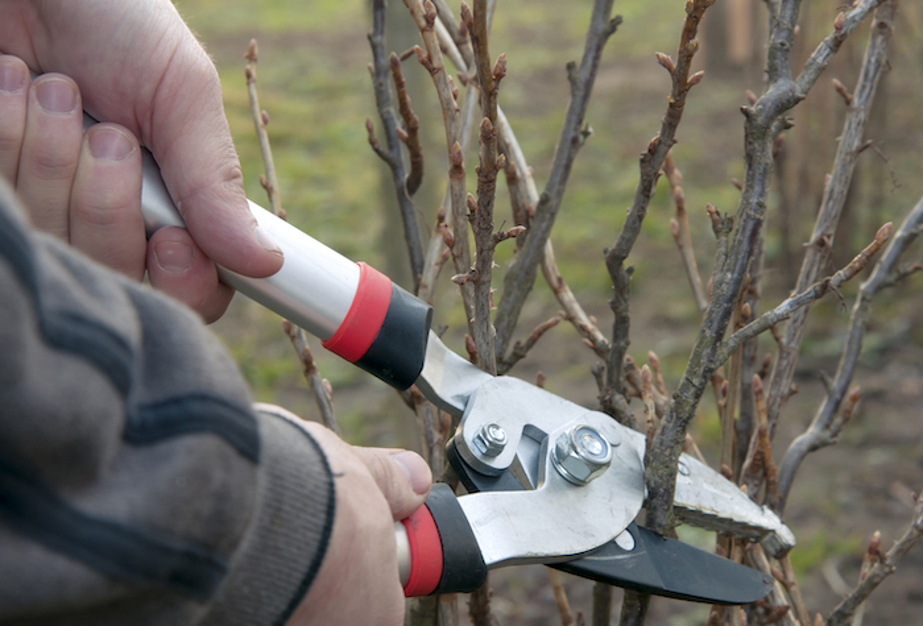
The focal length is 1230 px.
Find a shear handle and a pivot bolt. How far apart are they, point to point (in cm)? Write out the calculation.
Shear handle: pixel (321, 290), depth ≈ 43.5 cm
Pivot bolt: pixel (582, 455), depth ≈ 43.0 cm
Difference across the image ≈ 10.8 cm
Depth difference = 43.5 - 43.0 = 0.5 cm
Straight-line distance = √(difference across the image² + depth difference²) = √(10.8² + 0.5²) = 10.8 cm
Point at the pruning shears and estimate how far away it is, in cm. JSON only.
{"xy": [501, 446], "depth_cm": 43.7}
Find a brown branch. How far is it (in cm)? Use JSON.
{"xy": [276, 206], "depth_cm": 51.3}
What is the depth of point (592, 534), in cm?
42.3
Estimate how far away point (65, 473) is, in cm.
30.2
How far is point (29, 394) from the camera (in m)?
0.295
